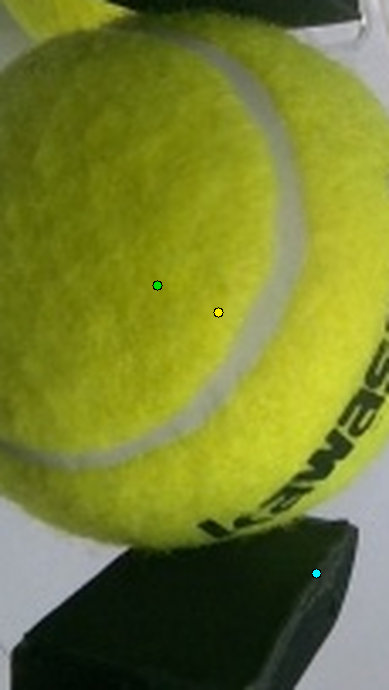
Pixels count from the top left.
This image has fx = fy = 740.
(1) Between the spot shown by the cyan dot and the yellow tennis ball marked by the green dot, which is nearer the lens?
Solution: The yellow tennis ball marked by the green dot
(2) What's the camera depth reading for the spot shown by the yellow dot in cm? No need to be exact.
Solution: 7cm
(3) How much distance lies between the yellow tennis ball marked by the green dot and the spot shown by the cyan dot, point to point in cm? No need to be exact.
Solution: 5cm
